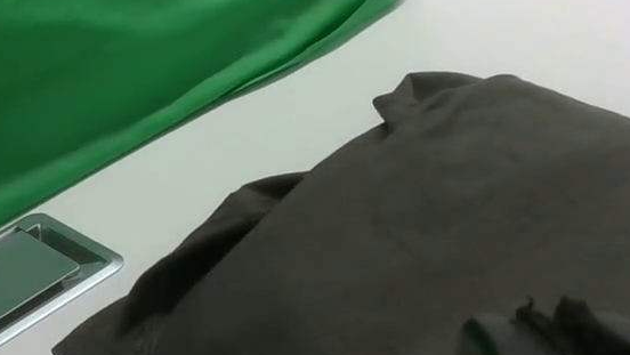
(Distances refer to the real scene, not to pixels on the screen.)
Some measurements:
Operator: Tell me how far it is between the spot at pixel (99,41) and the spot at pixel (423,62).
Robot: Straight-line distance, the spot at pixel (99,41) to the spot at pixel (423,62): 24.2 centimetres.
Operator: Which of the spot at pixel (228,344) and the spot at pixel (626,47) is at the greater distance from the camera?
Robot: Between the spot at pixel (228,344) and the spot at pixel (626,47), the one lying at greater depth is the spot at pixel (626,47).
Operator: Give me the depth of the spot at pixel (99,41).
Robot: From the viewpoint of this photo, the spot at pixel (99,41) is 72.3 centimetres away.
Operator: What's the range from the camera to the spot at pixel (423,62)?
Robot: The spot at pixel (423,62) appears at a camera distance of 78.8 centimetres.
